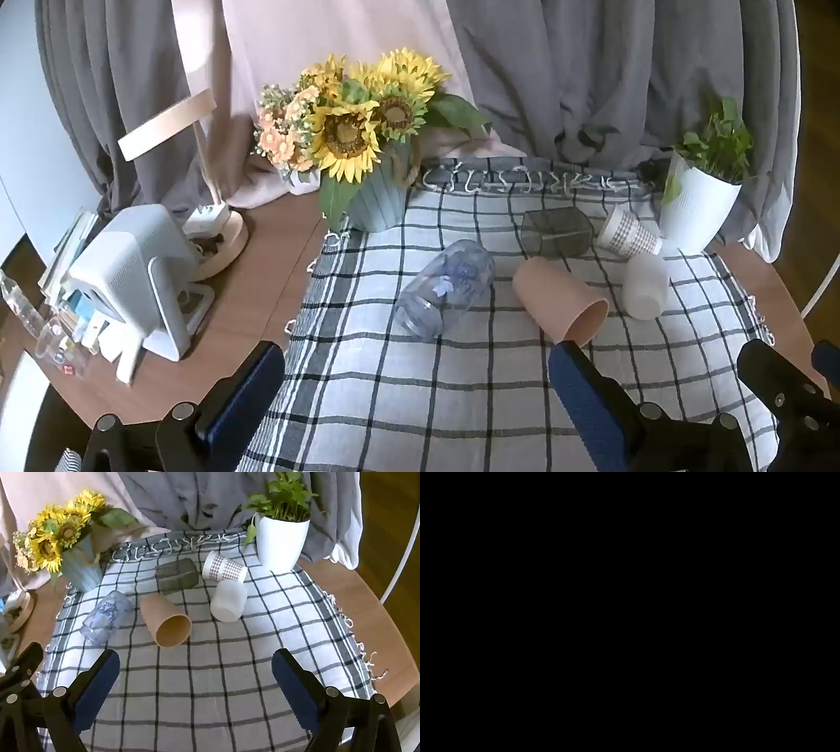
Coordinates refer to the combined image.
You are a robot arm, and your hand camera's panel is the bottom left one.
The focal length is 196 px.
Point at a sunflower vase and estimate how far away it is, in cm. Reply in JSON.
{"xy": [82, 565], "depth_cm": 45.4}
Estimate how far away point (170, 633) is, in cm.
37.3
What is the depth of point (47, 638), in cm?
41.4
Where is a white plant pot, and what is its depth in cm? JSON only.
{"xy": [279, 545], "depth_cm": 41.8}
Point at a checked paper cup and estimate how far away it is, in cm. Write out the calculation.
Pixel: (224, 568)
Opposite edges: (204, 562), (243, 581)
Apparent size = sqrt((243 - 204)**2 + (581 - 562)**2) = 43 px
Actual size ~ 9.8 cm
Distance = focal length * actual size / apparent size = 196 * 9.8 / 43 = 44.7 cm
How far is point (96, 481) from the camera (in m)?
0.426
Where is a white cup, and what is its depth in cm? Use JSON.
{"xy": [229, 604], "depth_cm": 35.7}
